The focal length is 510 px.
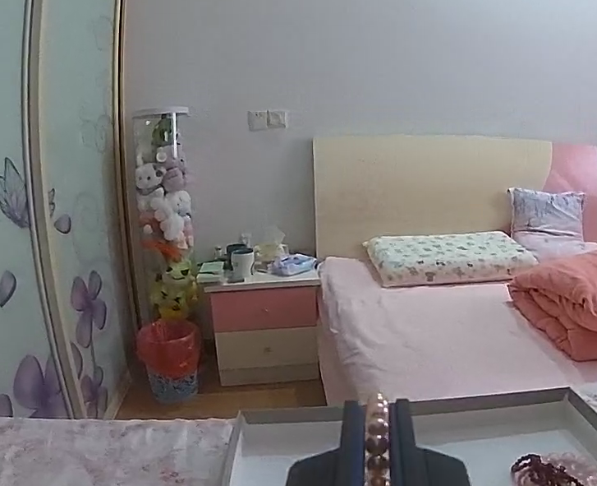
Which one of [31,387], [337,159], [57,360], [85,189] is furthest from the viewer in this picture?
[337,159]

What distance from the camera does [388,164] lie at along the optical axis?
2.259 metres

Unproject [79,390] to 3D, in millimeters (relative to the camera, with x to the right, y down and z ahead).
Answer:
(-758, 471, 1546)

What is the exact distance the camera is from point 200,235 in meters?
2.349

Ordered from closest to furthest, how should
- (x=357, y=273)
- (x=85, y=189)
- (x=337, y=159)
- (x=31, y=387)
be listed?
(x=31, y=387), (x=85, y=189), (x=357, y=273), (x=337, y=159)

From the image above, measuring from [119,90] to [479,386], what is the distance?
1.968 meters

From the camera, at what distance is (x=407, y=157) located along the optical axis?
226.0 cm

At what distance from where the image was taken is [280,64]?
223.0 cm

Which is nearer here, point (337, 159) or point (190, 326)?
point (190, 326)

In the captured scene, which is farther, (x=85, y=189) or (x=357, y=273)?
(x=357, y=273)

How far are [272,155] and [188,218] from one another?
0.477 meters

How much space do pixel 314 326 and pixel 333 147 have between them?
0.800m

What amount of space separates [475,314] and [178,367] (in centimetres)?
116.0

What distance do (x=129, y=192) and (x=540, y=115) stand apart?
2.037m

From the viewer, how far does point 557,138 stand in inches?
91.79

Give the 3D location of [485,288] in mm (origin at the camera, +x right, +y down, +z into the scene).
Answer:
(701, 164, 1800)

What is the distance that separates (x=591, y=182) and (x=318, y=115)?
4.712ft

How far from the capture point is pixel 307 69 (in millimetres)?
2239

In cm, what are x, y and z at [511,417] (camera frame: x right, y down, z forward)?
(20.2, 16.7, 43.3)

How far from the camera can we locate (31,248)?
1.389m

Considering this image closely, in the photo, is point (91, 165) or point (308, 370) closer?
point (91, 165)

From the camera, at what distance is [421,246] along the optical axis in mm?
2074

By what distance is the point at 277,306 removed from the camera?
2.035 m
